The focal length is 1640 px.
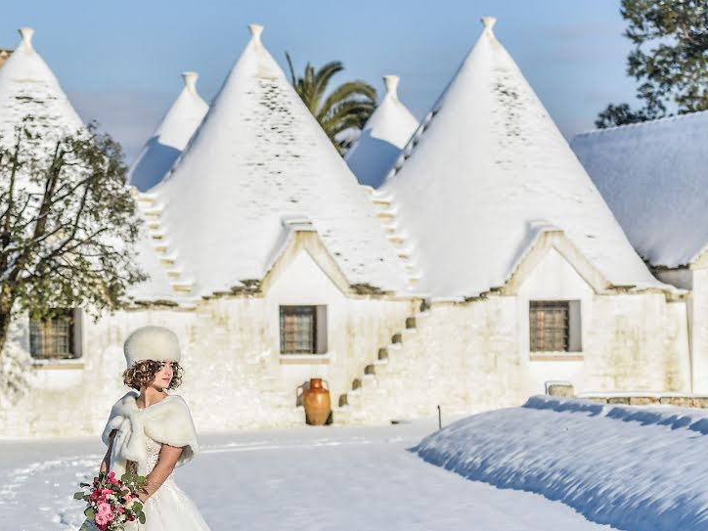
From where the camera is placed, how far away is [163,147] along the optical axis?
40.9 meters

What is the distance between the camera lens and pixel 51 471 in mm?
19764

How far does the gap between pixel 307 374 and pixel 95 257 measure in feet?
13.5

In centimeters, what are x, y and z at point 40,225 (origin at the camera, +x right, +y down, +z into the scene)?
(-452, -58, 2362)

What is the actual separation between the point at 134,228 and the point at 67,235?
2049mm

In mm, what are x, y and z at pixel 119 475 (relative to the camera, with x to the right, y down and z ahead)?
(-1130, 1014, 7890)

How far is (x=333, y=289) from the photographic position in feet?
93.6

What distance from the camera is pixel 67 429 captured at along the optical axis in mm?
26364

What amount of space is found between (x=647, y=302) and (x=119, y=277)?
418 inches

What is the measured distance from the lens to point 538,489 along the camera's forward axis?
16.1 meters

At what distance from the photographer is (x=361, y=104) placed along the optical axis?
160ft

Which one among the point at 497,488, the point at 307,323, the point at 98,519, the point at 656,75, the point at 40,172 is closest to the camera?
the point at 98,519

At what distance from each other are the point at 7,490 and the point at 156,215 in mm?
12951

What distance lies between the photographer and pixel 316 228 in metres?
29.2

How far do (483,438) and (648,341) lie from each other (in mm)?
10698

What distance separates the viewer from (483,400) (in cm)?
2861

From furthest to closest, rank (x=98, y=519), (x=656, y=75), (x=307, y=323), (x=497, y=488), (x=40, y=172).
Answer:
(x=656, y=75), (x=307, y=323), (x=40, y=172), (x=497, y=488), (x=98, y=519)

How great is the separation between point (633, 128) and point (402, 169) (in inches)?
248

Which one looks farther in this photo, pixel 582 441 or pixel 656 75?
pixel 656 75

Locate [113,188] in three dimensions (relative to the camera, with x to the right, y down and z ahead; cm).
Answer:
(-361, -116, 2463)

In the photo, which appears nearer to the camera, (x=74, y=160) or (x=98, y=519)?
(x=98, y=519)

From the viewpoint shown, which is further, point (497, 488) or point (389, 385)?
point (389, 385)

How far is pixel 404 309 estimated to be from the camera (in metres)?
29.2
